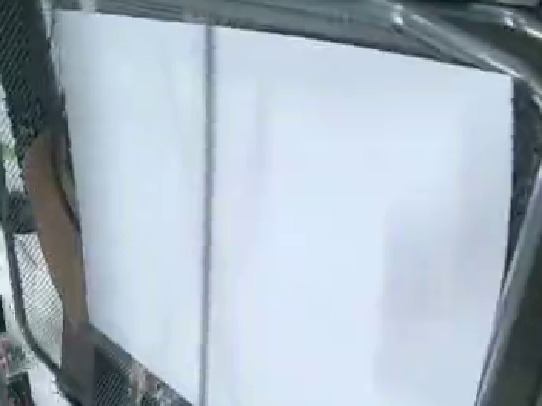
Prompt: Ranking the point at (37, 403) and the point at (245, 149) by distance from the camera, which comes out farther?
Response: point at (37, 403)

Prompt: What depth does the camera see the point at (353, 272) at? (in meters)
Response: 0.227

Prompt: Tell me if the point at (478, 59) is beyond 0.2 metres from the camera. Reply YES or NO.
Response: NO

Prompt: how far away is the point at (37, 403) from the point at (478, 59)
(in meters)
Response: 1.166

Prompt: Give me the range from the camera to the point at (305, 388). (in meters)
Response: 0.263

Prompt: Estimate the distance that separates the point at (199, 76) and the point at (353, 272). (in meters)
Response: 0.114

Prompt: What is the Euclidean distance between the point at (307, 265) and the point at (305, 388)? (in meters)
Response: 0.060

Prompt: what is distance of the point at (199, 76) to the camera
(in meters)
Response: 0.273

